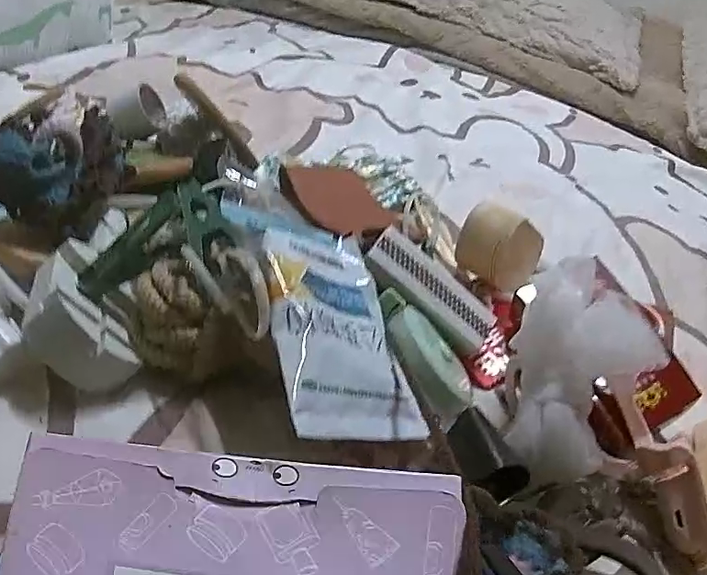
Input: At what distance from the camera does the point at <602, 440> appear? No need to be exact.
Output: The camera is 217 millimetres from the point at <602, 440>.
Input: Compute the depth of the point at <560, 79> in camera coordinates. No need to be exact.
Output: Around 831 millimetres.
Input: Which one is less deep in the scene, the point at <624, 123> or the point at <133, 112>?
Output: The point at <133, 112>, it seems.
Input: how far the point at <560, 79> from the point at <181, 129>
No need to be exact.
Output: Approximately 669 millimetres.
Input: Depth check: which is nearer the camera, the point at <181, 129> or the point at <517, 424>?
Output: The point at <517, 424> is the nearer one.
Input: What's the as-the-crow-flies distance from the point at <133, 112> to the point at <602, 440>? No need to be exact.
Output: Roughly 358 millimetres in a straight line.
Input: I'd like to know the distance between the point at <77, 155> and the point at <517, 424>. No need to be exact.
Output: Best guess: 223 millimetres.
